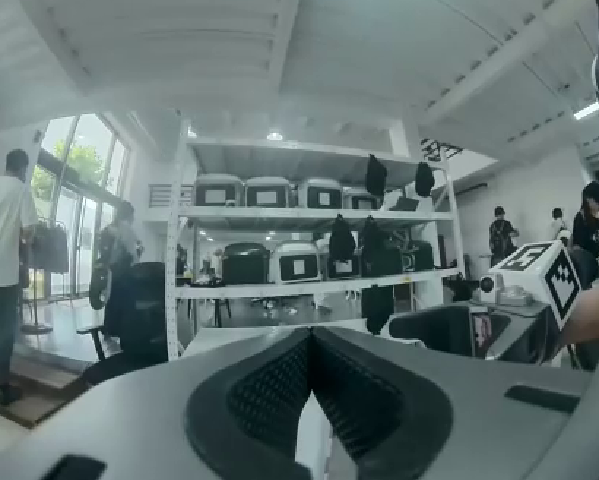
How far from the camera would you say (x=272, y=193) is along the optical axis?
1269mm

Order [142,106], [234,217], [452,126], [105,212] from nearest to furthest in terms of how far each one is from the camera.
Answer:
[234,217] → [142,106] → [452,126] → [105,212]

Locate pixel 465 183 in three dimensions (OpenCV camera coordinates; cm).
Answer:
(394.5, -128.7, 436.9)

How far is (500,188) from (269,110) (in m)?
5.101

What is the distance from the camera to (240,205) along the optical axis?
4.045 ft

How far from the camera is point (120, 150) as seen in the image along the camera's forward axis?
4.732 m

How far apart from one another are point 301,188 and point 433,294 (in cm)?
160.1

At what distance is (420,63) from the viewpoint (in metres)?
1.531

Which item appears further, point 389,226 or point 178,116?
point 178,116

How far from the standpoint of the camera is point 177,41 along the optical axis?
122.6 centimetres

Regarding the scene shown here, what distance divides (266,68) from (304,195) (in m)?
1.347

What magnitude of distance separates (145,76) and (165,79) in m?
0.202

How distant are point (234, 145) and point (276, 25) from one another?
0.986 meters

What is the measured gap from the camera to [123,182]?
16.243 feet

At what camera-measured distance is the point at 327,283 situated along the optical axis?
1.237 m

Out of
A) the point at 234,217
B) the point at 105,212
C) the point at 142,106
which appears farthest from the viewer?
the point at 105,212

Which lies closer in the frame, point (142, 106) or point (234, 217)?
point (234, 217)

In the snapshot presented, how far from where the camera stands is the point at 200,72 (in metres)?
1.599

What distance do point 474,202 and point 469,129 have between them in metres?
2.892

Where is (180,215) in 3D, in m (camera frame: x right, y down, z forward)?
(-0.618, -0.119, 1.060)

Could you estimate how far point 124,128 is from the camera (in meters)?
4.380

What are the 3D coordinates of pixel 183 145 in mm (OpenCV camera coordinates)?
(-659, -523, 1094)

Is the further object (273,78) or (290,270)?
(273,78)
